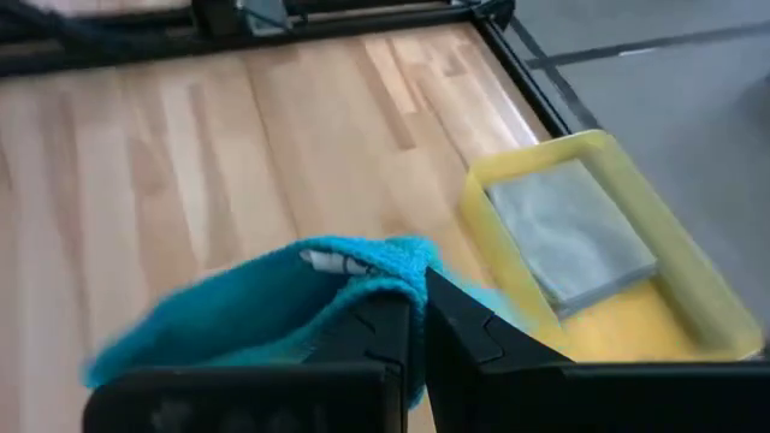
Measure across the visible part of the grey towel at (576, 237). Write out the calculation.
Physical span ≈ 15.1 cm
Endpoints: (540, 171), (609, 295)
Apparent span = √((609 − 540)² + (295 − 171)²) = 142 px
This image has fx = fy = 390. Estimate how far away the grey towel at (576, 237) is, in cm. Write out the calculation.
Distance = focal length × physical span ÷ apparent span = 390 × 15.1 ÷ 142 = 41.5 cm
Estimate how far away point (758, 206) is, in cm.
170.8
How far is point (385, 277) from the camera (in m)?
0.09
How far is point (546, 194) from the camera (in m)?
0.44
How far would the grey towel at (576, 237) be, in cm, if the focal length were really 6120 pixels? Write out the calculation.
Distance = focal length × physical span ÷ apparent span = 6120 × 15.1 ÷ 142 = 650.8 cm
